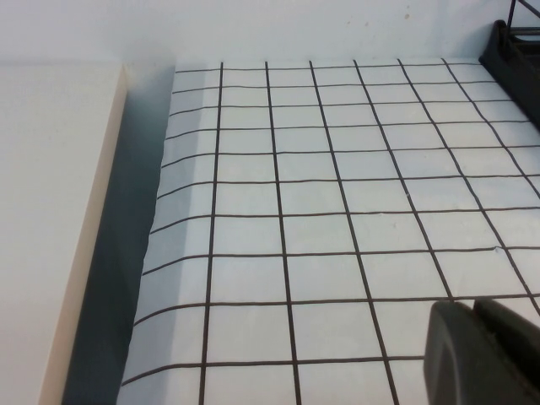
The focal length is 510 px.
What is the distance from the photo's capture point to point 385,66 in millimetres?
591

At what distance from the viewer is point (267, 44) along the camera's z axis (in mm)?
580

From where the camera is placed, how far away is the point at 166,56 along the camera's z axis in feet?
1.91

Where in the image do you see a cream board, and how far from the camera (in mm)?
(50, 212), 379 mm

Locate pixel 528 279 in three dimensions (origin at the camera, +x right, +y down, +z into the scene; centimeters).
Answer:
(16.5, 4.6, 33.2)

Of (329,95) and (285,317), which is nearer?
(285,317)

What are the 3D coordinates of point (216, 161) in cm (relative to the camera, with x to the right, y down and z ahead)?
(-4.8, -4.0, 44.1)

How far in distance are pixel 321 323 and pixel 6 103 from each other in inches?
15.39

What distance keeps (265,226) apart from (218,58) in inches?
11.15

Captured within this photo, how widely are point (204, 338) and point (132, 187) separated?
0.37m

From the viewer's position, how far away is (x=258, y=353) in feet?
0.95

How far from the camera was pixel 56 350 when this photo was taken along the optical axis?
0.29 m

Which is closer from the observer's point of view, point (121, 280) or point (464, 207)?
point (464, 207)

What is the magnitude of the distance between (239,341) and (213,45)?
38.4 centimetres

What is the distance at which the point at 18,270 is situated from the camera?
333mm

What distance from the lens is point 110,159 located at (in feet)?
1.52

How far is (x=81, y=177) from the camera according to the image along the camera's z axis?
0.41m

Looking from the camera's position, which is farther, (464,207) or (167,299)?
(464,207)
